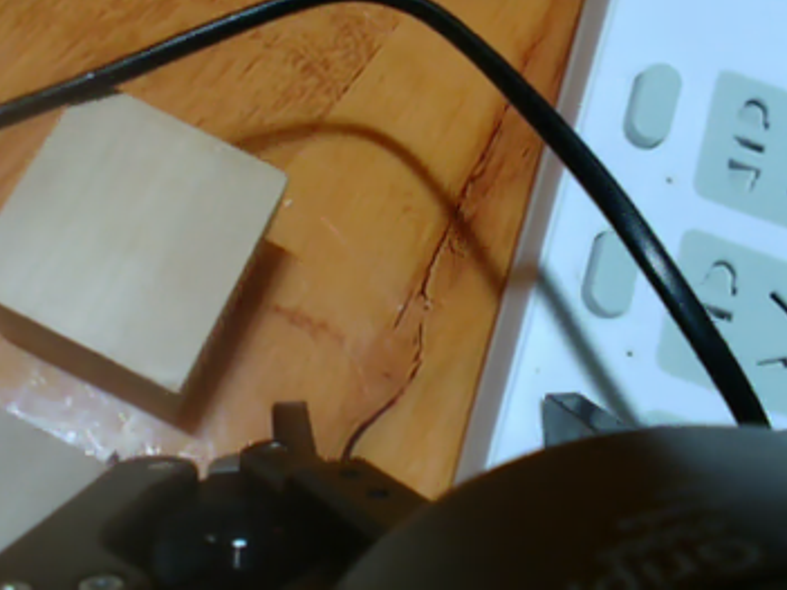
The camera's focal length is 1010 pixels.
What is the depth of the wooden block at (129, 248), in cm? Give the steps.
Physical size: about 4.9 cm
Opposite edges: (13, 190), (234, 301)
Size in pixels = sqrt((234 - 13)^2 + (301 - 190)^2) = 247 px
Distance from the camera = focal length * physical size / size in pixels = 1010 * 4.9 / 247 = 20.0 cm
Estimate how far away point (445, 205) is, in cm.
26.0
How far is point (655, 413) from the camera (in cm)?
21.6
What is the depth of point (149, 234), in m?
0.20
